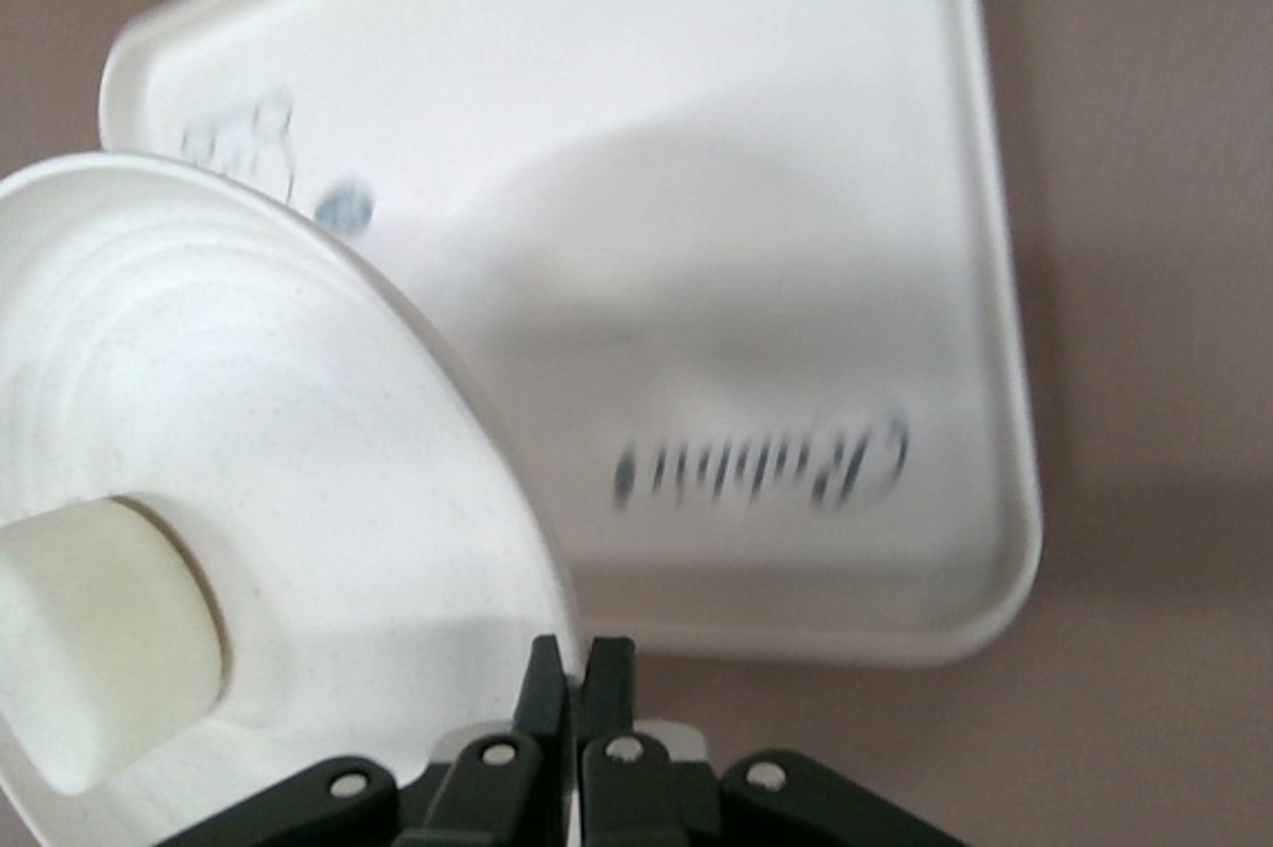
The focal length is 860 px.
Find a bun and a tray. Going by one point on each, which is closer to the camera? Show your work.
Bun: pixel (80, 646), depth ≈ 18.3 cm
Tray: pixel (766, 169), depth ≈ 22.0 cm
Compare the depths: 18.3 < 22.0
Closer: bun
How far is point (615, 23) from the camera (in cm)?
23.4
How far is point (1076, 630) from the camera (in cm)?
20.7
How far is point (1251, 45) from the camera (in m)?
0.17
